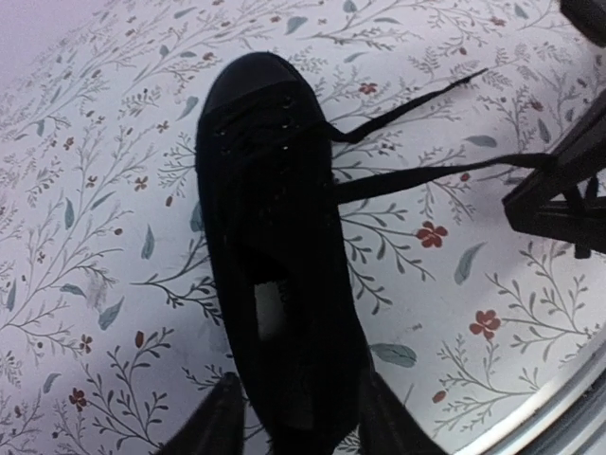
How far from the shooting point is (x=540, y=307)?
0.511 feet

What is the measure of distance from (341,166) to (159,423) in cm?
20.9

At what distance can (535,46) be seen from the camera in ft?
0.737

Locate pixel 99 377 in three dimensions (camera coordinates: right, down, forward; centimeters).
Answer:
(-14.5, 11.1, 18.4)

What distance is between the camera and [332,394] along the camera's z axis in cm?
15.7

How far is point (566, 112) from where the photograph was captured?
196 millimetres

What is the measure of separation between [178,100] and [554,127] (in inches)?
12.55

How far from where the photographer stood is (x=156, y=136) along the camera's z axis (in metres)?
0.250

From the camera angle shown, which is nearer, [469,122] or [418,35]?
[469,122]

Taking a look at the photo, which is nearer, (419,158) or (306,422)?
(306,422)

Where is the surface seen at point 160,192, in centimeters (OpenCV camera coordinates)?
(-10.5, -2.3, 22.8)

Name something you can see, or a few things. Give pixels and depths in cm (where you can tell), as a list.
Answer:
- shoe (275,237): 17.5 cm
- thin lace (426,175)

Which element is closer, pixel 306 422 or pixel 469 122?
pixel 306 422

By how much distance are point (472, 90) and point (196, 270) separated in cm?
24.5

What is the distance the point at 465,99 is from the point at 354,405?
0.225m

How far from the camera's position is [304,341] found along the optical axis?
0.168 m

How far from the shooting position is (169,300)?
7.75 inches

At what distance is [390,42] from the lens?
0.246 m
